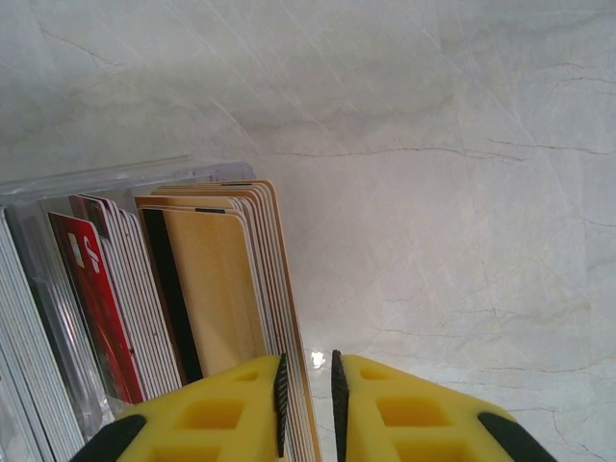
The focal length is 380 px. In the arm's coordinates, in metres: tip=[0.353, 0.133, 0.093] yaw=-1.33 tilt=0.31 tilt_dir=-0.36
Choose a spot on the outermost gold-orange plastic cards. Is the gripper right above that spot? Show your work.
Outermost gold-orange plastic cards: at (217, 289)
Going straight down, the gripper lands at: (306, 365)
Error right in the image ≈ -0.021 m
Error up in the image ≈ 0.018 m
Image right, in the arm's axes = (cos(yaw), sin(yaw)) = (cos(-1.33), sin(-1.33)) = (0.238, -0.971)
Image up, in the arm's axes = (-sin(yaw), cos(yaw)) = (0.971, 0.238)
Move = error right × image right + error up × image up = -0.021 × (0.238, -0.971) + 0.018 × (0.971, 0.238) = (0.012, 0.025) m
Target = tip + move = (0.353, 0.133) + (0.012, 0.025) = (0.365, 0.158) m
Distance to move = √(0.012² + 0.025²) = 0.028 m
Lined up (within 0.02 m)? 0.028 ≥ 0.02, so no
